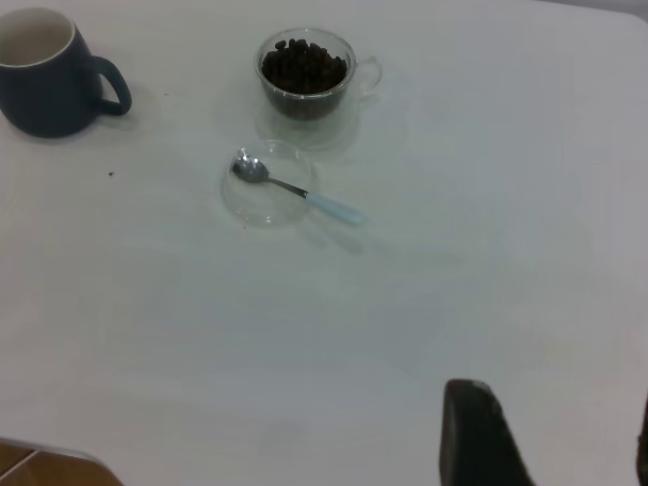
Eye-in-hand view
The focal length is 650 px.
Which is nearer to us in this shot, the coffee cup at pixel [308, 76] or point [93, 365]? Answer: point [93, 365]
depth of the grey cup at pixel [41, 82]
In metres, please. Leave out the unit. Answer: 0.537
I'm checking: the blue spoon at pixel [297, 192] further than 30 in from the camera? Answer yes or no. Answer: No
